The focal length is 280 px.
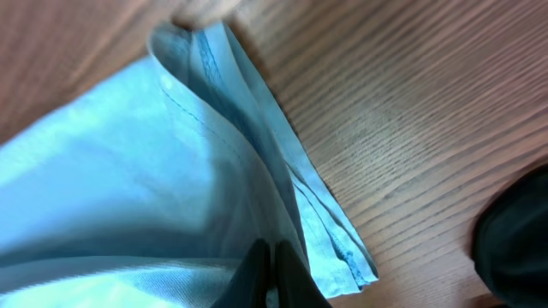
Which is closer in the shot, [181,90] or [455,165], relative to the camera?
[181,90]

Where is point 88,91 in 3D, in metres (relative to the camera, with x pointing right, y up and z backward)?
(-0.099, 0.033, -0.149)

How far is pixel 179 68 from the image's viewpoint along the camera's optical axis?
0.438 feet

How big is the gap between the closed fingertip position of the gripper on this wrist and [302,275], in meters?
0.030

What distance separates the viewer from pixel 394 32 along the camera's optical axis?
0.128 meters

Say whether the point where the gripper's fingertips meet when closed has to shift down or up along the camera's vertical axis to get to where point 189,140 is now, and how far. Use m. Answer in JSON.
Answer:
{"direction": "up", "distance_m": 0.041}

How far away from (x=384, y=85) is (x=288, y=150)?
61 millimetres

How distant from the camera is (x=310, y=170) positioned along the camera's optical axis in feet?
0.552

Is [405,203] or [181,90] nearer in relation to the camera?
[181,90]

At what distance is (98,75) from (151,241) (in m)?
0.101

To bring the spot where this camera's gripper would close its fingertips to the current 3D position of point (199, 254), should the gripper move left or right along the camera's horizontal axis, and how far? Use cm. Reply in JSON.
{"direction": "left", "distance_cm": 4.4}

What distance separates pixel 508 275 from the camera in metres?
0.188

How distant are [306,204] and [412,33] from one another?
0.359 feet

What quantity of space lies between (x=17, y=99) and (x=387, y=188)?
0.222m

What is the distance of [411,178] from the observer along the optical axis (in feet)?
0.552

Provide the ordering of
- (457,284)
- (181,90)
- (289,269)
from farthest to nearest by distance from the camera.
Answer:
(457,284), (181,90), (289,269)

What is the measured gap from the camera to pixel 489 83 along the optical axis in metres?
0.137

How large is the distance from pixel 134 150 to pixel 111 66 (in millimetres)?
46

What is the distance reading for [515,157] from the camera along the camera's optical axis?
6.20 inches

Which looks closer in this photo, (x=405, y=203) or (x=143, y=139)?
(x=143, y=139)

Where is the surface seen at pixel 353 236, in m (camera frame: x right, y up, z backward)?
(0.057, -0.058, -0.193)

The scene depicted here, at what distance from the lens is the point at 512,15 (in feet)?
0.401

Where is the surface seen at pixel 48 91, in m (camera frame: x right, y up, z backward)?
(-0.122, 0.034, -0.151)

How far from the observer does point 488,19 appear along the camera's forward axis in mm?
123

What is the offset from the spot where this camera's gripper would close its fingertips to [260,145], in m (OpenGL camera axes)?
(-0.005, 0.038, -0.040)

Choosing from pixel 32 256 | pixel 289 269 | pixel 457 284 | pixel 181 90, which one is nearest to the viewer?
pixel 289 269

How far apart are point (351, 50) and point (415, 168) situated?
82 millimetres
